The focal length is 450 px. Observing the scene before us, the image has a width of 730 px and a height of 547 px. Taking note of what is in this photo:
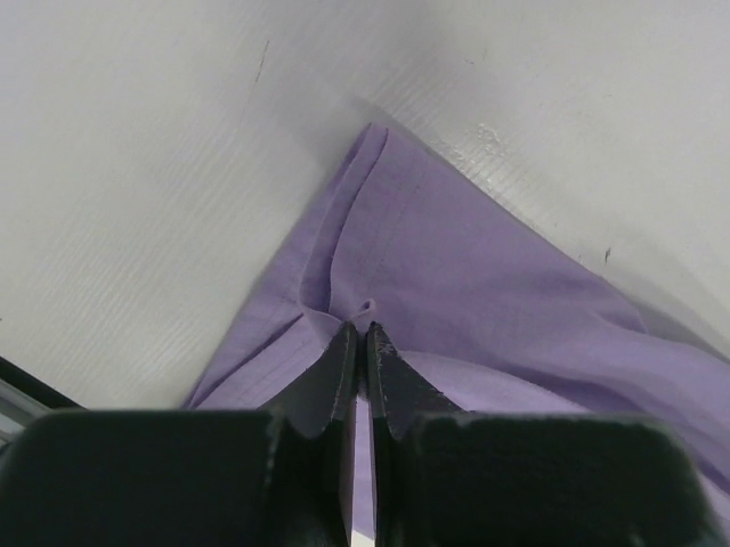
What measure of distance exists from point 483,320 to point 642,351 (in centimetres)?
8.7

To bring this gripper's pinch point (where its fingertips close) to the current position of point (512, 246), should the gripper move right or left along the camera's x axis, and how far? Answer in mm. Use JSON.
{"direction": "right", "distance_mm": 71}

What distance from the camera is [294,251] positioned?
21.7 centimetres

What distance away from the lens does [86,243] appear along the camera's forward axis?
0.733 feet

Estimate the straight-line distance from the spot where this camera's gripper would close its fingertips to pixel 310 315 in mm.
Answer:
81

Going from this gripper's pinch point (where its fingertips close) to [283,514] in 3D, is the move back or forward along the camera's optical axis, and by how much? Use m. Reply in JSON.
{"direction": "back", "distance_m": 0.103}

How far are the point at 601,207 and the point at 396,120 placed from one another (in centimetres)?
10.4

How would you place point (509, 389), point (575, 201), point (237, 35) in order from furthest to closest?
point (509, 389) → point (575, 201) → point (237, 35)

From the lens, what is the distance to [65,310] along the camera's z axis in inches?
9.46

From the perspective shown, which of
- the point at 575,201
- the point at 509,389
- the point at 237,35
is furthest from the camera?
the point at 509,389

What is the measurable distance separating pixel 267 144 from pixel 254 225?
3.9 centimetres

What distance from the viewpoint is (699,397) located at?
0.806 ft

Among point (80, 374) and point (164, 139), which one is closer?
point (164, 139)

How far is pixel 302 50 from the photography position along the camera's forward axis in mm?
185

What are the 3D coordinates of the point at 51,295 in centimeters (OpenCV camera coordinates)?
(-16.9, 0.8, 23.7)

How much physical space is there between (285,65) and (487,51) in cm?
8.4

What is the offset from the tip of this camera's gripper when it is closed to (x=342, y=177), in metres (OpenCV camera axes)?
(-0.010, -0.064, 0.054)

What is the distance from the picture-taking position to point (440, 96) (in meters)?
0.191

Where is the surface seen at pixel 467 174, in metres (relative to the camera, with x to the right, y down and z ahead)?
(0.045, -0.048, 0.204)

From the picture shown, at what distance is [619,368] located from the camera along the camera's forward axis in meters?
0.236

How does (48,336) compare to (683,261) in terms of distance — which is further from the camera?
(48,336)

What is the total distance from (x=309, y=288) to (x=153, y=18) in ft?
0.437

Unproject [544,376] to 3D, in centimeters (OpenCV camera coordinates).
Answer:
(9.5, 5.1, 23.8)

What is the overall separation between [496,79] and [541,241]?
76mm

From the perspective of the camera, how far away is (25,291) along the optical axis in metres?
0.236

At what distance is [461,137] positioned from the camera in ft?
0.647

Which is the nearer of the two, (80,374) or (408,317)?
(408,317)
